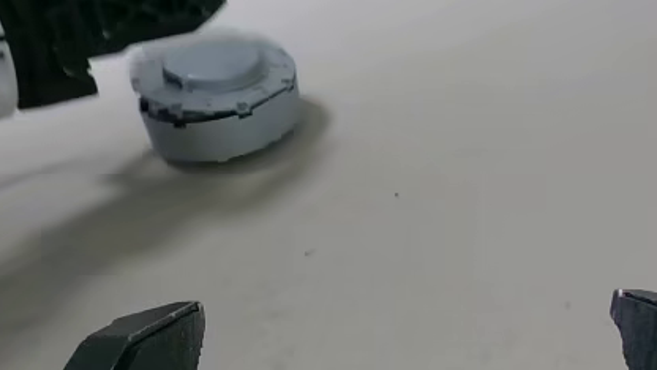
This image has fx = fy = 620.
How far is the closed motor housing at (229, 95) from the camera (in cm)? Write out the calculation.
Actual span ≈ 8.3 cm
Endpoints: (141, 114), (296, 81)
Apparent span = √((296 - 141)² + (114 - 81)²) = 158 px
Distance from the camera = focal length · actual span / apparent span = 620 · 8.3 / 158 = 32.6 cm
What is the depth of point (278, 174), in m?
0.338
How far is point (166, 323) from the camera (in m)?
0.090
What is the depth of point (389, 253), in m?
0.272
